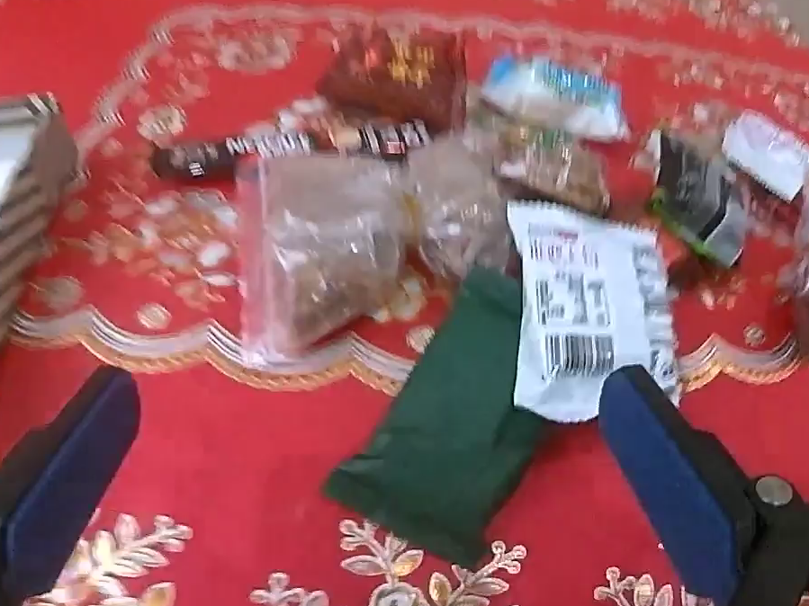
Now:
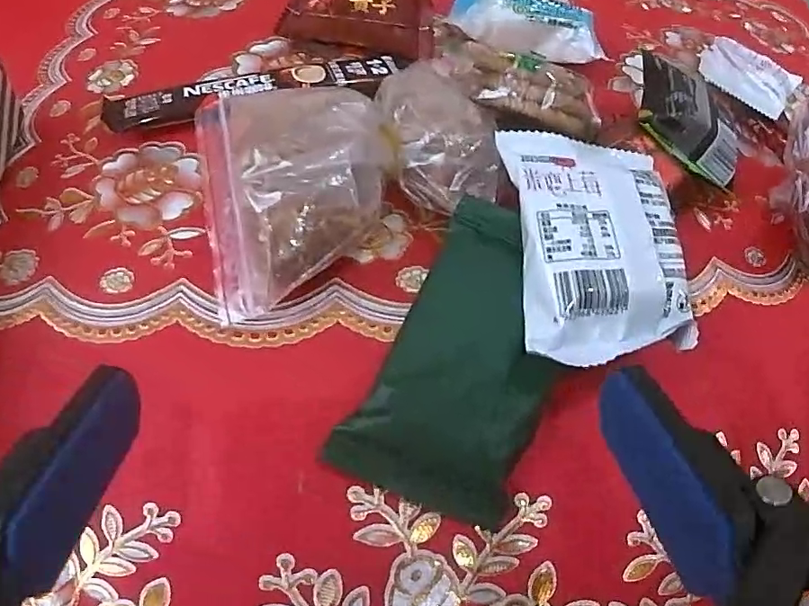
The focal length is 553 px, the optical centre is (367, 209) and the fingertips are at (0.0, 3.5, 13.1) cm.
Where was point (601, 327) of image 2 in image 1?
[585, 388]
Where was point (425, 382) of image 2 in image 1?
[421, 432]
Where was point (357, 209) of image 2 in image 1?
[376, 272]
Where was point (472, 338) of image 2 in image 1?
[468, 394]
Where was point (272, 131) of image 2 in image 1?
[303, 195]
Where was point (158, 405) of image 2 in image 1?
[180, 430]
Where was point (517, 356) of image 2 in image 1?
[507, 412]
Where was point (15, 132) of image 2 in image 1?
[69, 168]
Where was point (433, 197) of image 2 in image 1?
[447, 265]
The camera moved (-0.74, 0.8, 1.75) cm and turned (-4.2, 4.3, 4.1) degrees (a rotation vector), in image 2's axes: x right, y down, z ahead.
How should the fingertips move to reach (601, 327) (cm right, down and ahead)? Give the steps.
Same point in image 1: (585, 388)
Lens distortion: too large to triangulate
Depth by eye ~ 14.1 cm
Right of the camera ~ 6.5 cm
Down from the camera ~ 3.3 cm
From the fingertips = (right, down, depth) - fingertips = (6.5, 3.3, 14.1) - (0.0, 3.5, 13.1) = (6.5, -0.2, 1.0) cm
Is that point where the fingertips would close? no
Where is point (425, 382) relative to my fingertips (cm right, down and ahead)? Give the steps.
Same point in image 1: (421, 432)
Lens distortion: too large to triangulate
Depth by eye ~ 14.6 cm
Right of the camera ~ 1.6 cm
Down from the camera ~ 4.8 cm
From the fingertips = (right, down, depth) - fingertips = (1.6, 4.8, 14.6) - (0.0, 3.5, 13.1) = (1.6, 1.3, 1.5) cm
Is that point where the fingertips would close? maybe
